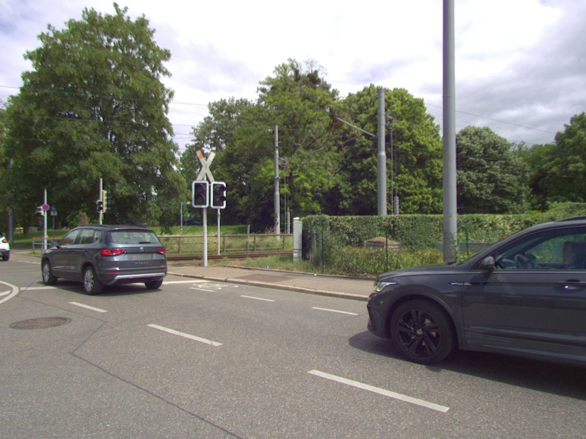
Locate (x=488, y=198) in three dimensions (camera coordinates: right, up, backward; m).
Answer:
(26.77, 2.82, -57.80)

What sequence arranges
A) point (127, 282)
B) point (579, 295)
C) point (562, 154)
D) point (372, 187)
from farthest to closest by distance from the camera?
point (562, 154), point (372, 187), point (127, 282), point (579, 295)

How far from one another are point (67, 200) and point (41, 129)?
542 centimetres

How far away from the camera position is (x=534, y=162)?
7174 centimetres

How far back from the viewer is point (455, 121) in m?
10.1

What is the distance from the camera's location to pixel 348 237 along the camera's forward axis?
16.7 m

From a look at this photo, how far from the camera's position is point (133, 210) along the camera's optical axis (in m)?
30.9

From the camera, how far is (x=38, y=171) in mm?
29057

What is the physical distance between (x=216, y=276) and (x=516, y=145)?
68478 mm

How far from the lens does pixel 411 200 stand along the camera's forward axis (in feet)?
131

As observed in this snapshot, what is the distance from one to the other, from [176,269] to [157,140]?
24090 mm

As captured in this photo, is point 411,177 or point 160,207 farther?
point 411,177

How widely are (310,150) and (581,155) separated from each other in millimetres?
45950

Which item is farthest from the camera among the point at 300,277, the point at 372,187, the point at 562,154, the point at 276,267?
the point at 562,154

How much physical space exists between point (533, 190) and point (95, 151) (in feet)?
217

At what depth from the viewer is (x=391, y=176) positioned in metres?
40.7

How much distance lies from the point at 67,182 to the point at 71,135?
354 cm

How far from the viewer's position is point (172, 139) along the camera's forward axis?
32.0 meters

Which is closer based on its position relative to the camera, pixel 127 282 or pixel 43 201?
pixel 127 282

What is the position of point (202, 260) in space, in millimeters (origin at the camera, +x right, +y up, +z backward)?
(-4247, -1845, -19011)

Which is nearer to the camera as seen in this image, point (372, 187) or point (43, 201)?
point (43, 201)

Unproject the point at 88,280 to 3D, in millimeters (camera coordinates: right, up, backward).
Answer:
(-4686, -1346, -9192)

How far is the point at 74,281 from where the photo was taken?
972 centimetres
